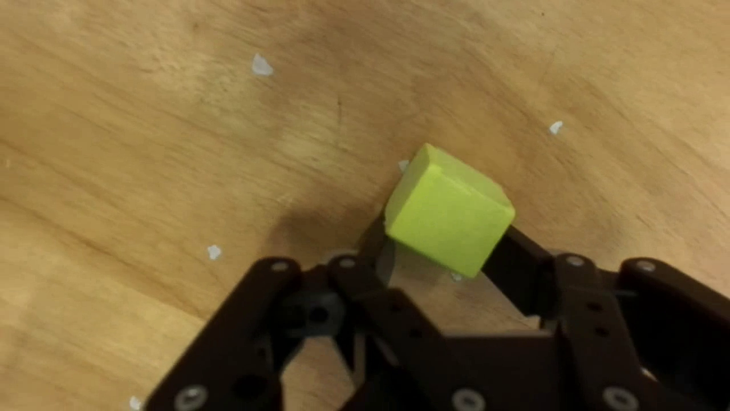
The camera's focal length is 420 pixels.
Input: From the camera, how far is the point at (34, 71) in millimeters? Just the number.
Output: 151
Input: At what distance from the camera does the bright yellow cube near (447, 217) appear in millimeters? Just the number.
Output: 137
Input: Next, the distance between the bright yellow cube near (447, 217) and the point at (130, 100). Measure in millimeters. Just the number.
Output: 123
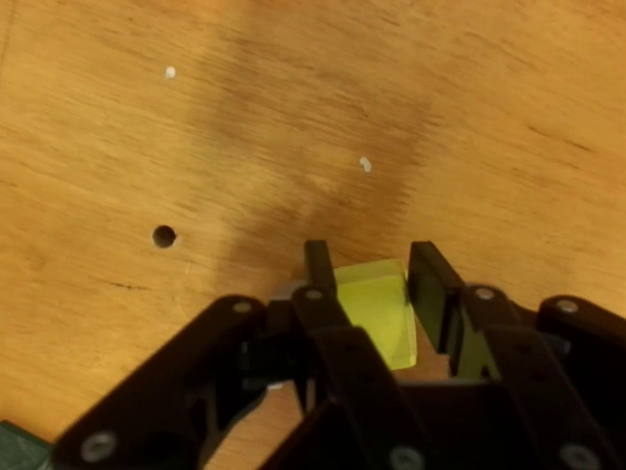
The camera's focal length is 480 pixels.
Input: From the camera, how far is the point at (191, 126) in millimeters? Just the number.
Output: 188
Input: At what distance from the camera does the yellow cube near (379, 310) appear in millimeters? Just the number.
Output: 163
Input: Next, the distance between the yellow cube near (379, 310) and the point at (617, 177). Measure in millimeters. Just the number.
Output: 109
